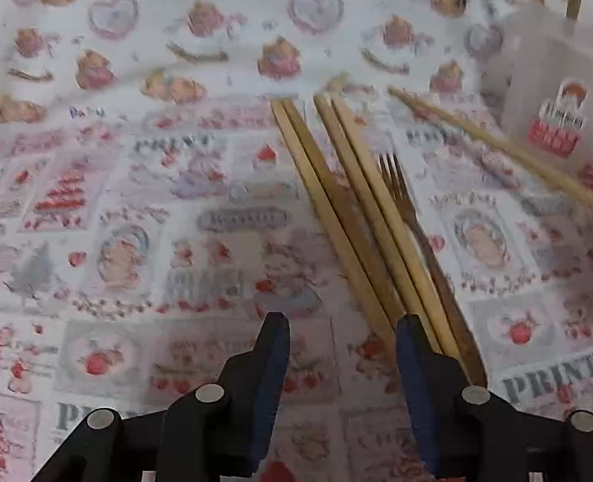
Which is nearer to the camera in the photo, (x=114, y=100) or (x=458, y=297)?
(x=458, y=297)

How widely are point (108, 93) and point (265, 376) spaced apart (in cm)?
23.7

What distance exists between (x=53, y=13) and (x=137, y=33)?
0.066m

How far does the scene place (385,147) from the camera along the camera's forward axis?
21.6 centimetres

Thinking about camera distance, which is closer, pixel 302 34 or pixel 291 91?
pixel 302 34

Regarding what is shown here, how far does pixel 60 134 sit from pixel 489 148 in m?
0.310

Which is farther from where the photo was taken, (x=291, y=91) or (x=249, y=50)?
(x=291, y=91)

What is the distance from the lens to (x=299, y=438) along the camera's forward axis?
11.5cm

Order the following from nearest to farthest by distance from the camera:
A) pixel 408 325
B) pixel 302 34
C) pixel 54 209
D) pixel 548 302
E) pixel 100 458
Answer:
pixel 100 458 < pixel 408 325 < pixel 548 302 < pixel 54 209 < pixel 302 34

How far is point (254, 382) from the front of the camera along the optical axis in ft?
0.260

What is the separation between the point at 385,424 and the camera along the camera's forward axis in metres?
0.116

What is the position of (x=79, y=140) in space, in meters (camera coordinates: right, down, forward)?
(-0.158, -0.069, 0.228)

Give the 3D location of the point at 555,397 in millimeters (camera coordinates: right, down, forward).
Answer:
(102, 66, 114)

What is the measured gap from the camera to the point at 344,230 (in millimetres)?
173

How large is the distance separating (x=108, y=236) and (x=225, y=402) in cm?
13.3

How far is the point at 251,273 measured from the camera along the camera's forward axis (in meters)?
0.159

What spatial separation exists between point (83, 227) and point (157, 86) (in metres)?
0.117

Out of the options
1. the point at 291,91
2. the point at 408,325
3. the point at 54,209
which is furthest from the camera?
the point at 291,91

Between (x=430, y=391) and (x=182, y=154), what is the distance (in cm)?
18.8

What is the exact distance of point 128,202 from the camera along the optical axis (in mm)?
187

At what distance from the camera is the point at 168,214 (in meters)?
0.181

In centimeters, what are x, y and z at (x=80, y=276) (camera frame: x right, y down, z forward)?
(-10.4, 1.7, 15.7)

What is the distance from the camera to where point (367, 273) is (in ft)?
0.515
